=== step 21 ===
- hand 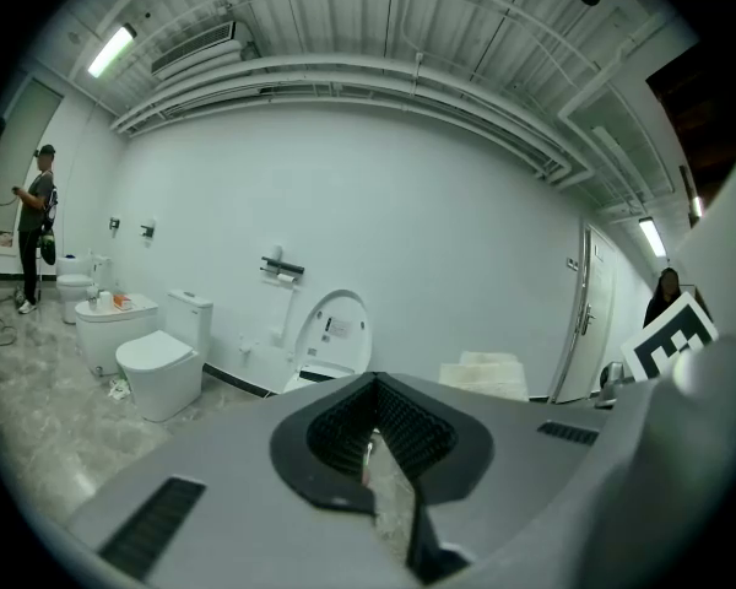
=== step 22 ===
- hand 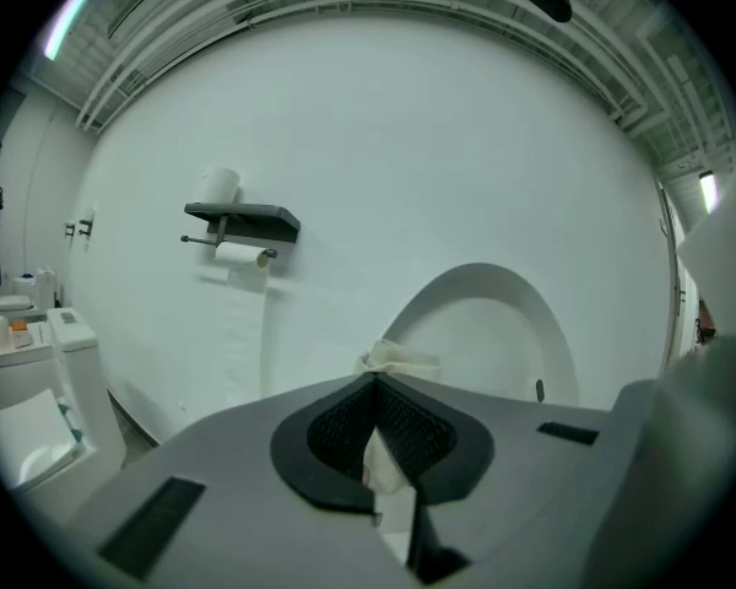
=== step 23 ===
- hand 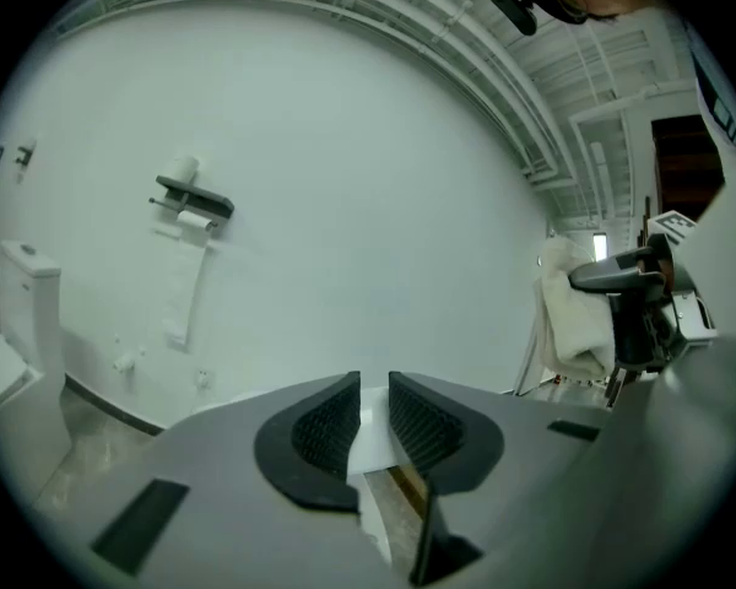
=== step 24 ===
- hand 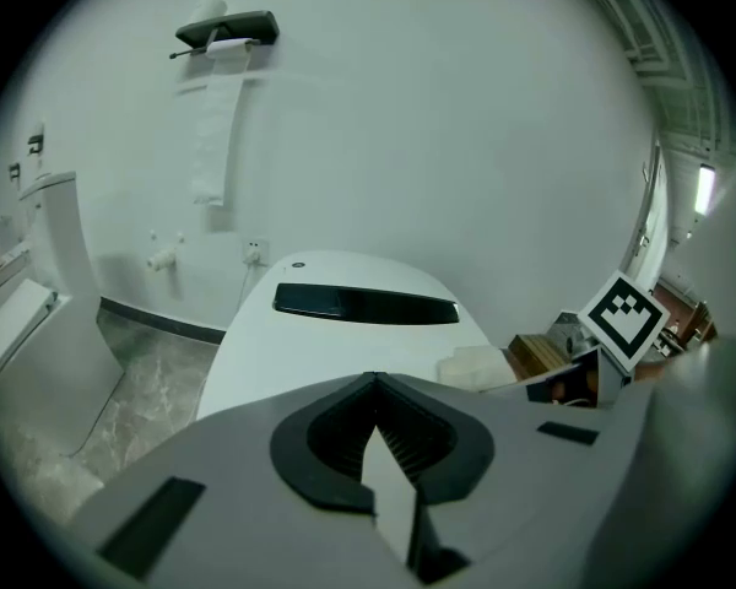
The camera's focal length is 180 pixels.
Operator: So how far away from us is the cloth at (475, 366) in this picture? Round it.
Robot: Depth: 0.2 meters.
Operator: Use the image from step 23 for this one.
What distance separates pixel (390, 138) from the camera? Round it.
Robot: Close to 0.7 meters.
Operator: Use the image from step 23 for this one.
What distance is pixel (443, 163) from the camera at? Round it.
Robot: 0.9 meters, roughly.
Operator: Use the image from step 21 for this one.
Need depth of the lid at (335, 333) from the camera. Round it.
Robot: Maybe 1.1 meters.
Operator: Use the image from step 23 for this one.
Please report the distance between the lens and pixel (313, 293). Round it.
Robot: Close to 0.7 meters.
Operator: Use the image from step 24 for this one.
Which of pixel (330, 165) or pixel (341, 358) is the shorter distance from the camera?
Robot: Pretty sure it's pixel (341, 358).
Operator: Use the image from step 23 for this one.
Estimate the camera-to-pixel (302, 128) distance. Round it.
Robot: Its depth is about 0.6 meters.
